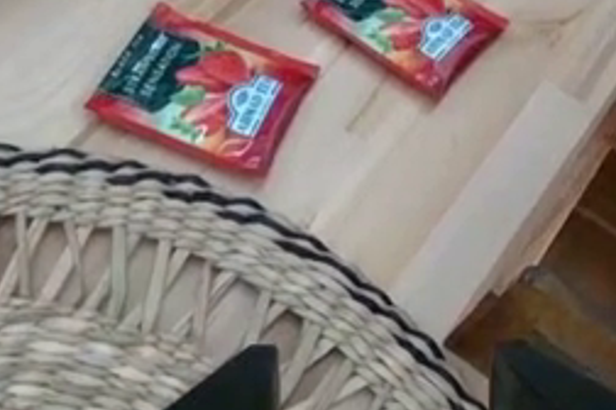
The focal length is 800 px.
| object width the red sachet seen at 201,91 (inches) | 3 |
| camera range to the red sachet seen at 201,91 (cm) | 32 |
